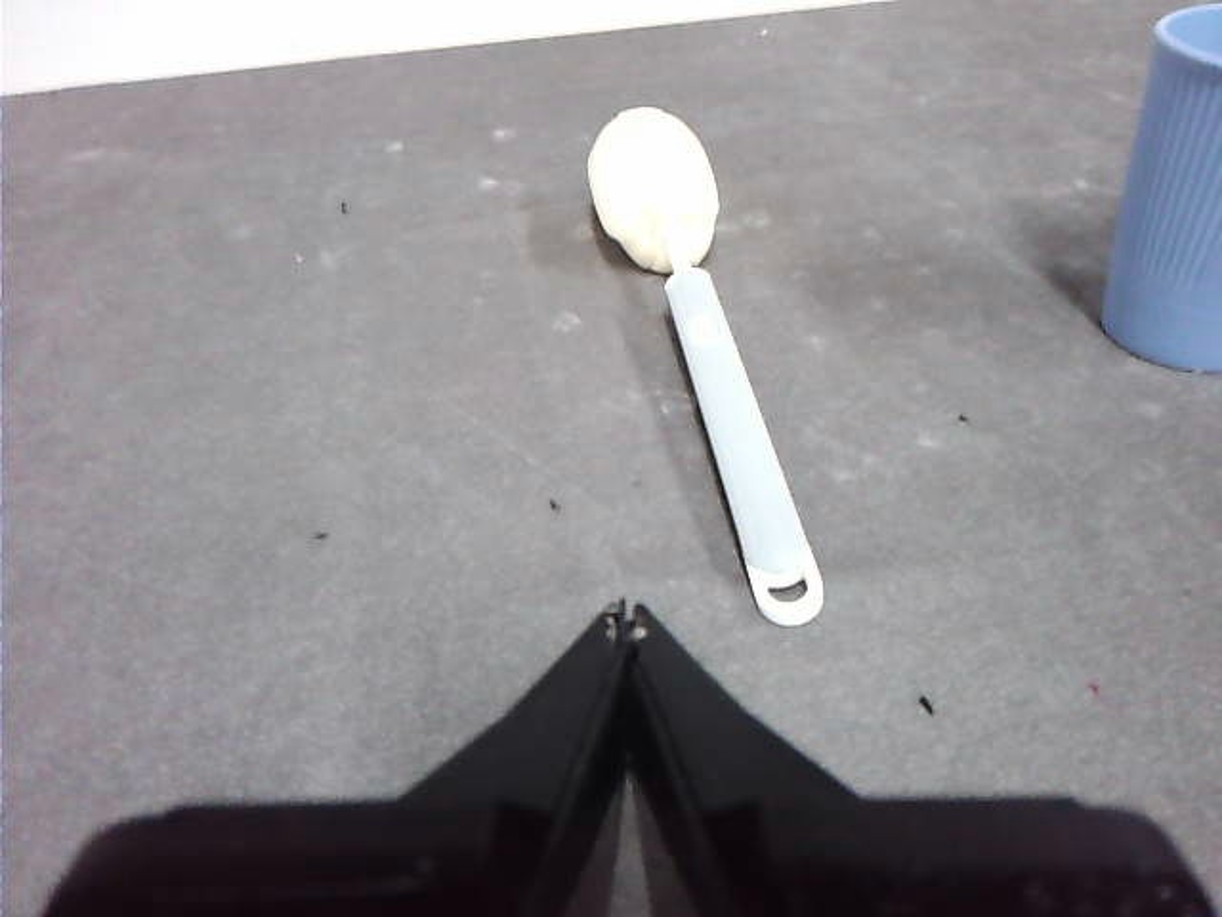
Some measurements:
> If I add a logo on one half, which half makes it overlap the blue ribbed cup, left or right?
right
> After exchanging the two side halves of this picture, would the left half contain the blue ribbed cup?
yes
